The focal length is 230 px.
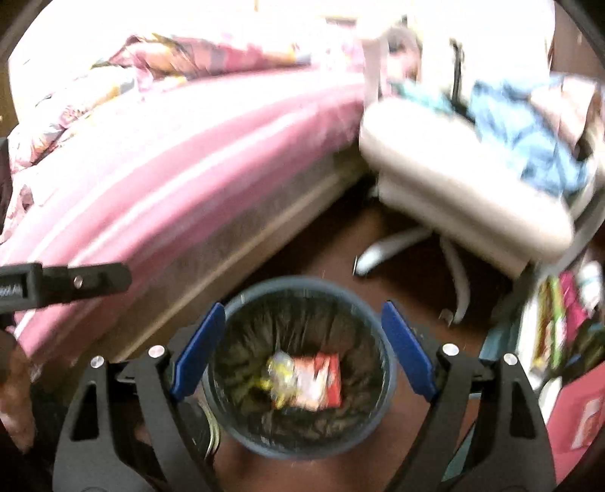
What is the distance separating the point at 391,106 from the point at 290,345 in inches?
22.07

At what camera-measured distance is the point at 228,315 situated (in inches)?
12.50

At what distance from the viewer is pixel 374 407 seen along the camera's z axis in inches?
9.86

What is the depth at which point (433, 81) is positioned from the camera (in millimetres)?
522

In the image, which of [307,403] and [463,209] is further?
[307,403]

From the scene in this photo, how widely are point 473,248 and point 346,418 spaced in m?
0.372

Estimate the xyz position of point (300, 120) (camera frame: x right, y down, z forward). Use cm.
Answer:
(-0.5, -24.4, 42.1)

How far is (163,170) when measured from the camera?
0.943ft

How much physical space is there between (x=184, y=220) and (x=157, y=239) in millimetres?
51

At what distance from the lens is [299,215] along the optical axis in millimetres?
563

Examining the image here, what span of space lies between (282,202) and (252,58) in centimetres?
55.5

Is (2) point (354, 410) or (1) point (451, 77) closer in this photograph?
(2) point (354, 410)

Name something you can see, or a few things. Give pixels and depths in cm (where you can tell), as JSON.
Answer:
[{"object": "red snack bag", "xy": [321, 380], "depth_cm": 43.5}, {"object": "black liner", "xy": [302, 321], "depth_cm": 43.1}, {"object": "clear yellow-printed wrapper", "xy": [280, 377]}, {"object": "trash bin", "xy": [390, 372], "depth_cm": 26.9}, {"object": "white office chair", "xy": [453, 181], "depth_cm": 28.9}, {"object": "cluttered shelf", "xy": [555, 321]}]

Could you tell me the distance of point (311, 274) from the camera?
716 millimetres

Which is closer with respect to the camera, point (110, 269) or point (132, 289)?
point (110, 269)

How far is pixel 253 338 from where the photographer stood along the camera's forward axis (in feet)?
1.304

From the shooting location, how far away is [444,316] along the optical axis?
1.960ft

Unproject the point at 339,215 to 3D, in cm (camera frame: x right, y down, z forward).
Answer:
(13.8, -10.3, 87.4)
